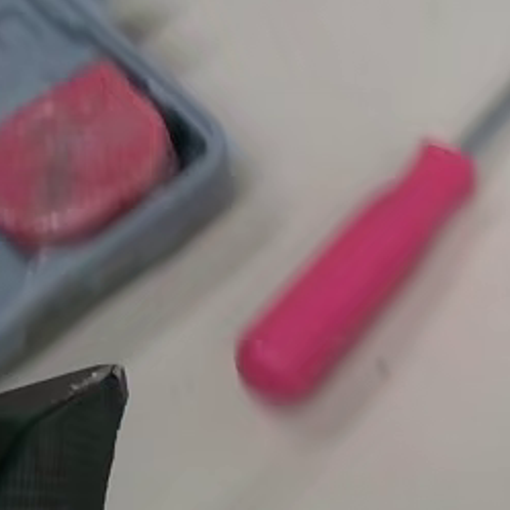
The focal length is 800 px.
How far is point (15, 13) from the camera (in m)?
0.283
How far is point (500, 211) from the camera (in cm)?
23.5
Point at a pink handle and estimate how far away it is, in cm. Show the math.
Pixel: (314, 322)
Endpoints: (328, 244), (388, 297)
Size in the image = √((388 − 328)² + (297 − 244)²) = 80 px
True size ≈ 2.1 cm
Distance from the camera = focal length × true size ÷ size in the image = 800 × 2.1 ÷ 80 = 21.0 cm
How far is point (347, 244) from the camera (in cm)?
20.9
